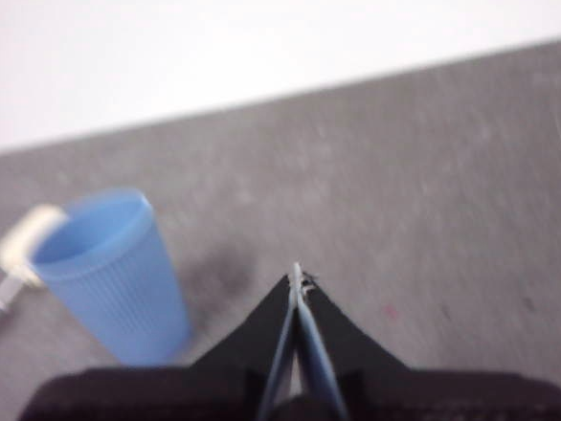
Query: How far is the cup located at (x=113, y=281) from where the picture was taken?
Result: 267 mm or so.
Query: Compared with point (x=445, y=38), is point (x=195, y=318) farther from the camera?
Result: no
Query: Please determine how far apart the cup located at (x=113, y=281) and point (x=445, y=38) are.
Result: 613 mm
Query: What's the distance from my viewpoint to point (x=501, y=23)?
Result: It's 634 mm away.
